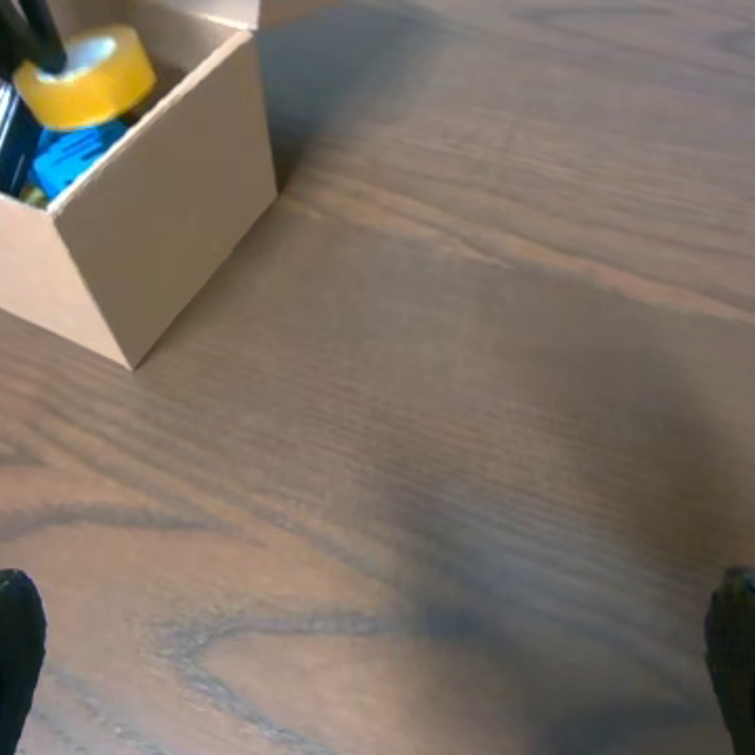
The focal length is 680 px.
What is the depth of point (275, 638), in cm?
25.4
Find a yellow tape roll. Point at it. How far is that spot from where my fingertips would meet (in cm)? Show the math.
Where the fingertips would meet: pixel (367, 624), depth ~ 9.5 cm
Yellow tape roll: pixel (78, 97), depth ~ 28.8 cm
Ahead = object depth - fingertip depth = 28.8 - 9.5 = 19.3 cm
Right of the fingertips ~ -12.4 cm
Down from the fingertips ~ -15.3 cm
Straight-line distance = sqrt(ahead**2 + right**2 + down**2) = sqrt(19.3**2 + (-12.4)**2 + (-15.3)**2) = 27.6 cm
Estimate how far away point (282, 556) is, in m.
0.271
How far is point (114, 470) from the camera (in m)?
0.294
